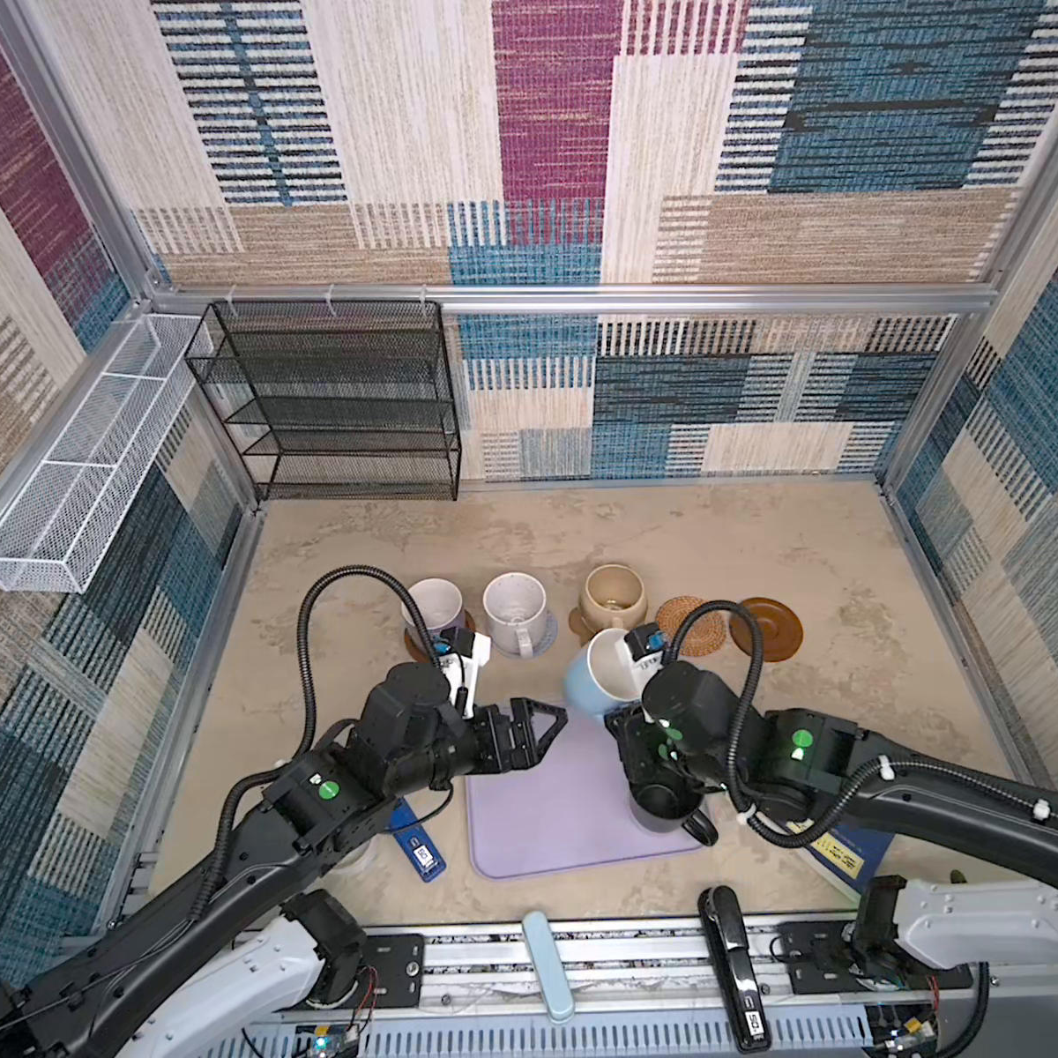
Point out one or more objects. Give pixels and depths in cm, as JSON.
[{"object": "black stapler on rail", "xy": [718, 905], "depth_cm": 74.3}]
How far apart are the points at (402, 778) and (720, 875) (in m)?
0.448
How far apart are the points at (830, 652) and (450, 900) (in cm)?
63.5
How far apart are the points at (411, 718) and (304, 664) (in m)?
0.139
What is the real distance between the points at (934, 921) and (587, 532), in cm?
73.3
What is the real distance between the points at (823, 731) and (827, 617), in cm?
55.4
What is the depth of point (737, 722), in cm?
54.4
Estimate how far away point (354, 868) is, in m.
0.810
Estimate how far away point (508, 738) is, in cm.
64.8
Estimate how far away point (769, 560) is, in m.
1.126
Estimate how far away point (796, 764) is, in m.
0.519
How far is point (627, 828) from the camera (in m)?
0.847
